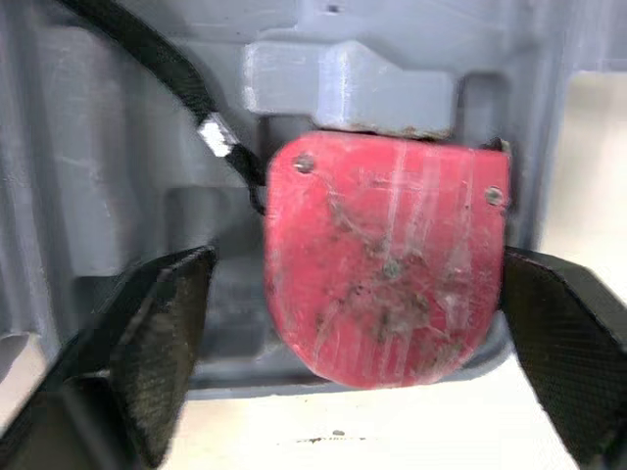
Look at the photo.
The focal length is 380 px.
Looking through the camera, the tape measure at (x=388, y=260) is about 8 centimeters away.
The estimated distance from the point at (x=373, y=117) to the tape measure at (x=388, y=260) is 3 centimeters.
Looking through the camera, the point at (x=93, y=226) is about 8 centimeters away.
